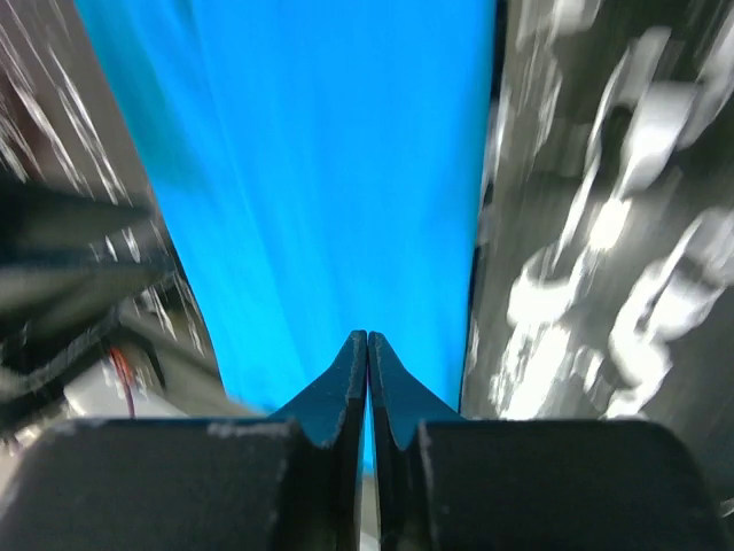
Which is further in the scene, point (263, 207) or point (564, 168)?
point (263, 207)

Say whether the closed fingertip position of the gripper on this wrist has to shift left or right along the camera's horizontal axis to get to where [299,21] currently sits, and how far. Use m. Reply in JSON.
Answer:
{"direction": "left", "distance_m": 0.024}

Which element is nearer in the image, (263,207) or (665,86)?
(665,86)

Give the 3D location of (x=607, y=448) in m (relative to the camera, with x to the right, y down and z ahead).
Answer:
(0.017, 0.012, 0.033)

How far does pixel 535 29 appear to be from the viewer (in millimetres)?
129

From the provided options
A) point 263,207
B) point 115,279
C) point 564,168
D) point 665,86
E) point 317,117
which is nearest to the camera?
point 665,86

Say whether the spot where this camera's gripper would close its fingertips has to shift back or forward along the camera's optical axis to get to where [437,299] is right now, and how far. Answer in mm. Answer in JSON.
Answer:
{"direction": "forward", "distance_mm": 55}

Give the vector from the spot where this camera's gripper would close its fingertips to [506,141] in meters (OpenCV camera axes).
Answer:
(0.047, -0.066, 0.003)

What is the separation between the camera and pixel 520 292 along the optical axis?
18.4 centimetres

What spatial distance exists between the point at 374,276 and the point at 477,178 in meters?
0.07

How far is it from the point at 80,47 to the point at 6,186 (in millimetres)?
92

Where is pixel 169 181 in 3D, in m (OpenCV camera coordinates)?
(-0.120, -0.058, 0.265)

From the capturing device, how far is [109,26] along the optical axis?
0.22 metres

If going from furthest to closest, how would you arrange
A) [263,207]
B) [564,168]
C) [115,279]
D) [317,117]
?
[263,207], [115,279], [317,117], [564,168]

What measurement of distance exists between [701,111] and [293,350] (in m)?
0.24

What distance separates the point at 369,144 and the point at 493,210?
54mm

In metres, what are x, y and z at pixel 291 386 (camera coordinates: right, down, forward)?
(-0.057, 0.076, 0.324)

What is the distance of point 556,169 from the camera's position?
148 mm

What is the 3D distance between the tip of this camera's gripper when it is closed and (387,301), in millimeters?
75

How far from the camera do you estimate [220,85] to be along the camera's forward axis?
0.20m

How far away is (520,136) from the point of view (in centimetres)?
14.8

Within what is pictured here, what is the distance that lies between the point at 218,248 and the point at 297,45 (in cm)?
14.9

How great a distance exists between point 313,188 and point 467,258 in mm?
75

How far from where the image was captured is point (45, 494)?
31mm

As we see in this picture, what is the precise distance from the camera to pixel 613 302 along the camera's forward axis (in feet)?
0.54

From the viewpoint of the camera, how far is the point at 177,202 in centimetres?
27.3

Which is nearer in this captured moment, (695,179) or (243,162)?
(695,179)
